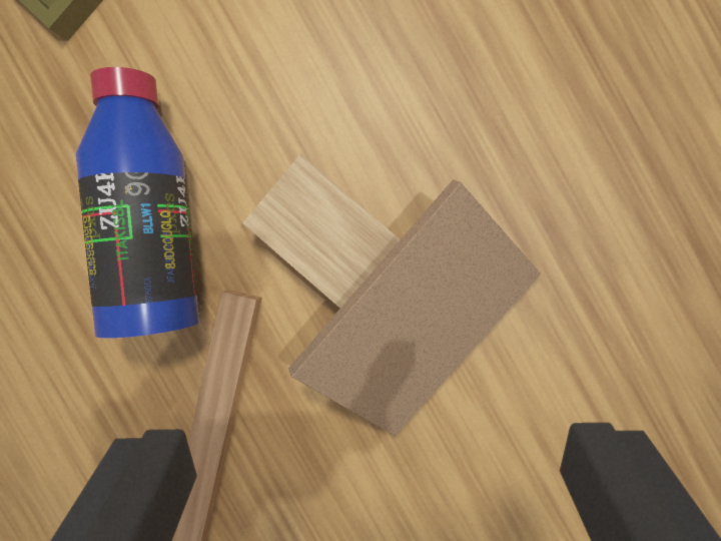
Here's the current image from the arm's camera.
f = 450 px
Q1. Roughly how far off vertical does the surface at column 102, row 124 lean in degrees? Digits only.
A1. 64

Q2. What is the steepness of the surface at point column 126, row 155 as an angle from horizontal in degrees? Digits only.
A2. 23

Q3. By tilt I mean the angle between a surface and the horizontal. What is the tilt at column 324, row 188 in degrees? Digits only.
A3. 0

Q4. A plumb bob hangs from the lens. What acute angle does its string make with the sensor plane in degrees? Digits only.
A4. 87

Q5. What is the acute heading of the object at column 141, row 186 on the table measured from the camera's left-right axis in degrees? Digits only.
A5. 85

